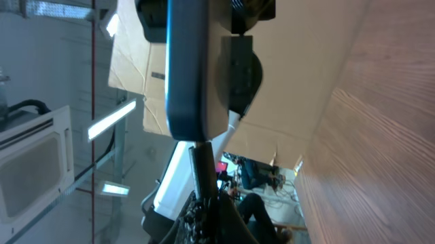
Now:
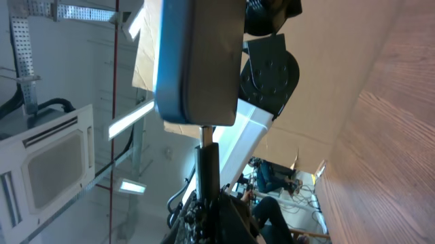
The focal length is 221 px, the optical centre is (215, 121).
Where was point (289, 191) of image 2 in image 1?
[273, 186]
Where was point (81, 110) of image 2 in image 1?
[58, 111]
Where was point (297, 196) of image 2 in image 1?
[280, 191]
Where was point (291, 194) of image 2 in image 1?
[275, 189]
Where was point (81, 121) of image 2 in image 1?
[57, 123]
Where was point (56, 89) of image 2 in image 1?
[28, 90]
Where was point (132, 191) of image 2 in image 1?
[115, 193]
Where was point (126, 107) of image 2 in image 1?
[106, 107]
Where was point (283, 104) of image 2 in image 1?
[247, 103]
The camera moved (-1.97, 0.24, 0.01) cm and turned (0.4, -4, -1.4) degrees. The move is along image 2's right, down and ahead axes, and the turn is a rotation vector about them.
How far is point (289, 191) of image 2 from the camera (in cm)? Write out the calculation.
Same point in image 1: (273, 186)
Lens distortion: small
With the camera's turn undone = (273, 186) rotated by (-0.4, 4, 1.4) degrees = (288, 191)
Shift in x = 288 − 289 = -1 px, too small to triangulate
Depth ≈ 336.3 cm
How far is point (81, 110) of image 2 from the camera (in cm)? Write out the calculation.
Same point in image 1: (58, 111)
Lens distortion: small
With the camera's turn undone = (58, 111) rotated by (-0.4, 4, 1.4) degrees = (80, 109)
Shift in x = 80 − 81 = -1 px, too small to triangulate
Depth ≈ 230.3 cm
